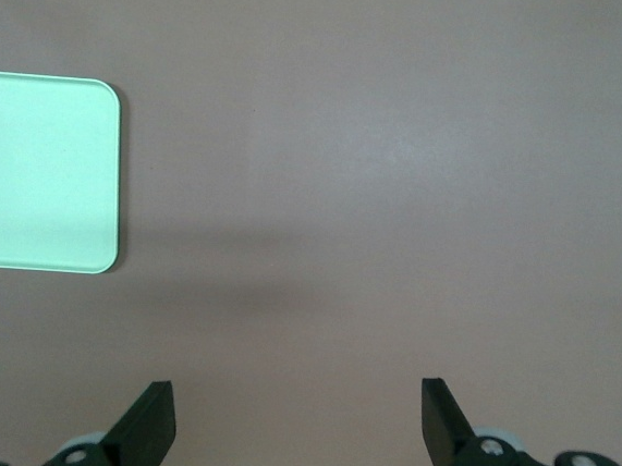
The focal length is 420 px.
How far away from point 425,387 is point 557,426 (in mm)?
627

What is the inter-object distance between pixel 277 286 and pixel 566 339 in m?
0.432

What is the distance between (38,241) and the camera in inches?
23.72

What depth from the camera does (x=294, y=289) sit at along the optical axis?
604 mm

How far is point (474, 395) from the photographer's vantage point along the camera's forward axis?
616mm

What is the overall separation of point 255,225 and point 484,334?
0.367m

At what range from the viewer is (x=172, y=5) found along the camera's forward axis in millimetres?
564

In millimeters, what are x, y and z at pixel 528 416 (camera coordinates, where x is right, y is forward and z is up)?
(328, 618, -276)

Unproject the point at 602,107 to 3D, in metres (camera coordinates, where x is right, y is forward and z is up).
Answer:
(0.404, 0.564, 0.174)

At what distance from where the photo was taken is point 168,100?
579mm

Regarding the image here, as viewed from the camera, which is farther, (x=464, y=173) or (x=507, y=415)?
(x=507, y=415)

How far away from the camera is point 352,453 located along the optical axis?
0.631 meters

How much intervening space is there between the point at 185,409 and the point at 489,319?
46.7 centimetres

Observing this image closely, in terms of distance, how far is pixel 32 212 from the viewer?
0.598m

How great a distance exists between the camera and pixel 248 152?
58.4cm

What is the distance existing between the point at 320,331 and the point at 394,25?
17.17 inches

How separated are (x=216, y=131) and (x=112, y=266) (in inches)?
9.53

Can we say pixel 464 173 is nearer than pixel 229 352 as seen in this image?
Yes

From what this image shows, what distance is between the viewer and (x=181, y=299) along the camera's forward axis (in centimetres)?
61.0

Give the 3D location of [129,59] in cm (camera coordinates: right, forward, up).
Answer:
(-24.5, 57.4, 23.5)
